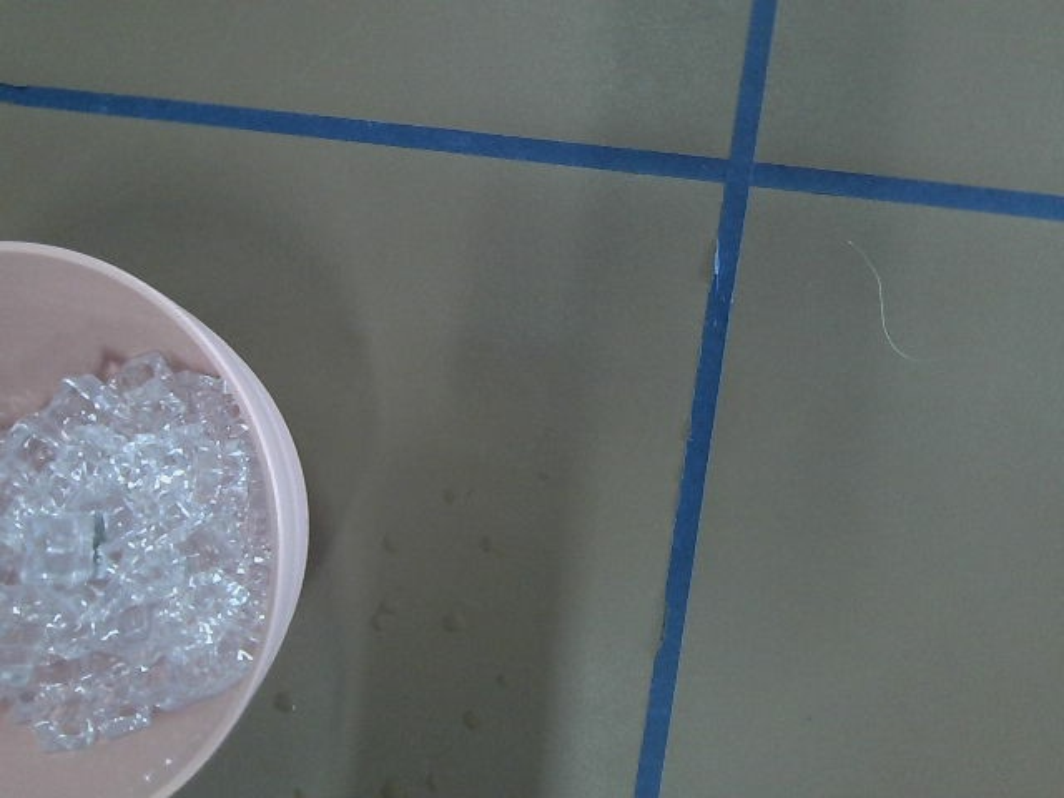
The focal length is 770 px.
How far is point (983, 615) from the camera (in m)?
0.310
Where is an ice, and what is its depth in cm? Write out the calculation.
Location: (135, 547)
Edges: (135, 358), (135, 730)
Size in pixels = 730 - 358 = 372 px
True size: about 14.9 cm
Depth = focal length * true size / size in pixels = 770 * 14.9 / 372 = 30.8 cm
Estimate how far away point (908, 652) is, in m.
0.312
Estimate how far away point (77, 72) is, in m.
0.357
